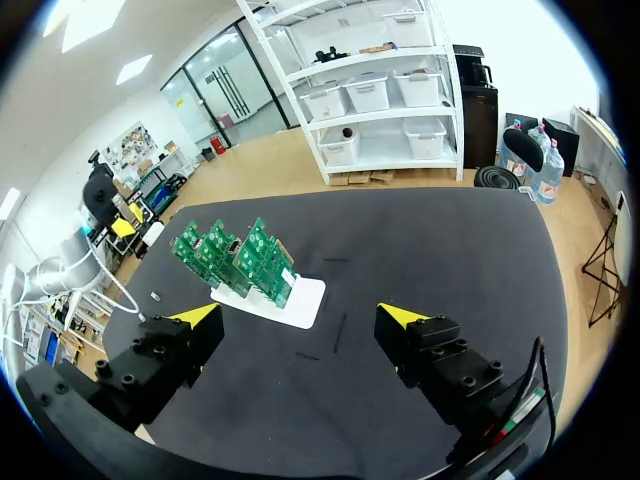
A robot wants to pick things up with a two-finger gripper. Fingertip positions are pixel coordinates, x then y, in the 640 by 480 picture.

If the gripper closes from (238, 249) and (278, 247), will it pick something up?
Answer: Yes

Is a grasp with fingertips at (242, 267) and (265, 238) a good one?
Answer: No

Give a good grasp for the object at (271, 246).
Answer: [[241, 285], [270, 225]]

